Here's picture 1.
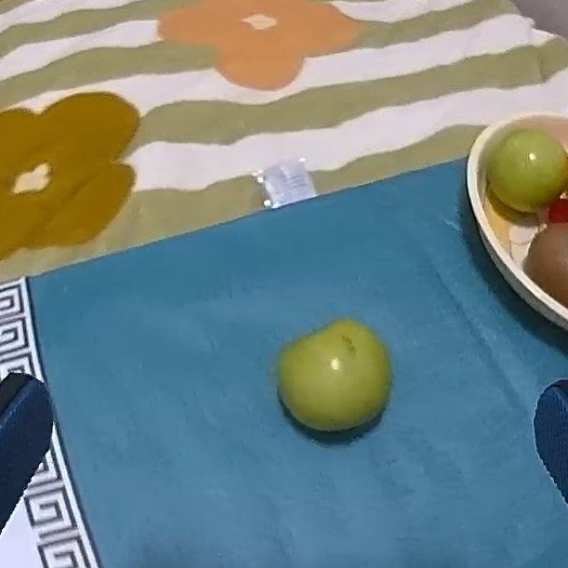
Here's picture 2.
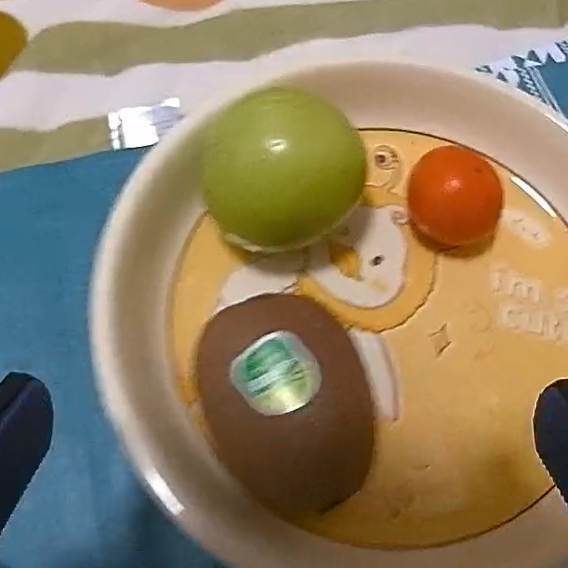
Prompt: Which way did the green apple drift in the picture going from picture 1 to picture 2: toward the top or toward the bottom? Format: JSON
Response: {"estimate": "toward the top"}

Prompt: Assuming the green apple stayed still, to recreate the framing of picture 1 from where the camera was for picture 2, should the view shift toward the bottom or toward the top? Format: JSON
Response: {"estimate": "toward the top"}

